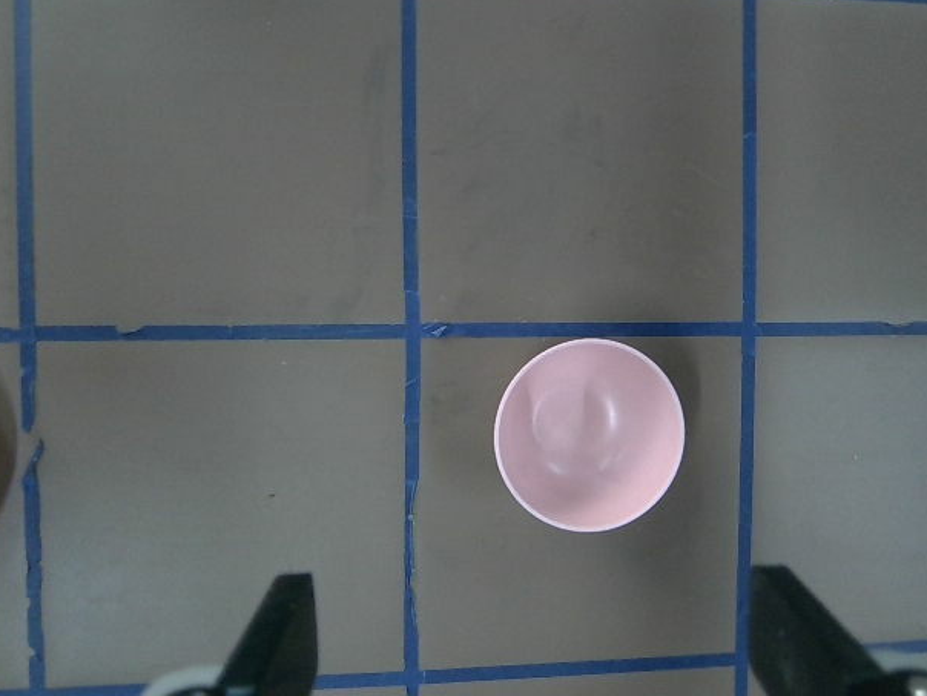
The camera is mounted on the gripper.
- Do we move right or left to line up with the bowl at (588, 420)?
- Right
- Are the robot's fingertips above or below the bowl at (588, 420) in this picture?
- Below
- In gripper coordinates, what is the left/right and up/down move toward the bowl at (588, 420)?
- 6.3 cm to the right, 3.8 cm down
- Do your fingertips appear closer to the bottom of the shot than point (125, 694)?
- No
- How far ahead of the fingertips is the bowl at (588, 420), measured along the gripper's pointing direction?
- Roughly 32.5 cm
